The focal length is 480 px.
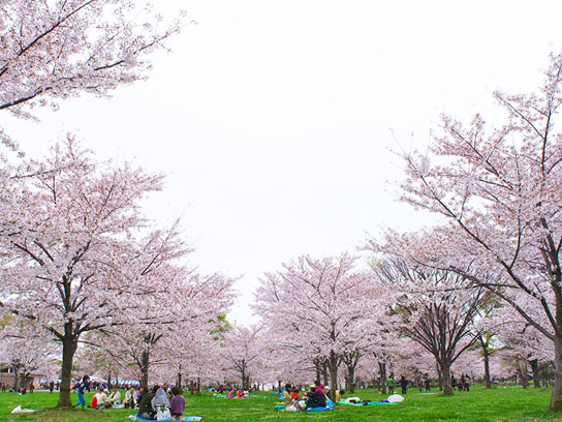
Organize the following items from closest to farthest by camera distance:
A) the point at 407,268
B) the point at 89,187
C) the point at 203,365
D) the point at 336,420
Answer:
the point at 336,420 < the point at 89,187 < the point at 407,268 < the point at 203,365

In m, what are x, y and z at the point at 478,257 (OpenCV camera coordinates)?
(5.46, 1.30, 13.67)

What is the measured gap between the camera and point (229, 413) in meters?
17.0

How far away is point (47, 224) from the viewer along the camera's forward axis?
7062mm

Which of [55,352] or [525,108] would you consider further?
[55,352]

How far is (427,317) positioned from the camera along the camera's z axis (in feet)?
96.8

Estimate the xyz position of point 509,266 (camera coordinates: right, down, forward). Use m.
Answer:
(6.19, 1.53, 13.45)

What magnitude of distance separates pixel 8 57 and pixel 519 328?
25678mm

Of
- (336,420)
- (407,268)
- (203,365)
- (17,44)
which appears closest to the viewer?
(17,44)

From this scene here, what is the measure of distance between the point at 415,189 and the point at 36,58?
32.7 feet

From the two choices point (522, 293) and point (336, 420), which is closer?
point (336, 420)

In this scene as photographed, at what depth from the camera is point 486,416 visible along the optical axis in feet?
41.4

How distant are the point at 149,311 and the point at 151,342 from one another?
28.7 feet

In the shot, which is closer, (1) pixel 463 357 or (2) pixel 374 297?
(2) pixel 374 297

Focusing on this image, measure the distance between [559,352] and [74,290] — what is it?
1416cm

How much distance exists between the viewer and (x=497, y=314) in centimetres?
2411

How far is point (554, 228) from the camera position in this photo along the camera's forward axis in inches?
507

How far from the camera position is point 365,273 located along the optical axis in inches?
1220

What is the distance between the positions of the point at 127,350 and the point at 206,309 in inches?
198

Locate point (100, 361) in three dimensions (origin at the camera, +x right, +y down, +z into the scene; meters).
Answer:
(-13.48, 11.23, 34.40)

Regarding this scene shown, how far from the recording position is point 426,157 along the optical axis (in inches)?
516

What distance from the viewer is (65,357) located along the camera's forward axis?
14.2 m

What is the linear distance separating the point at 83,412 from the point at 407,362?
35.0m
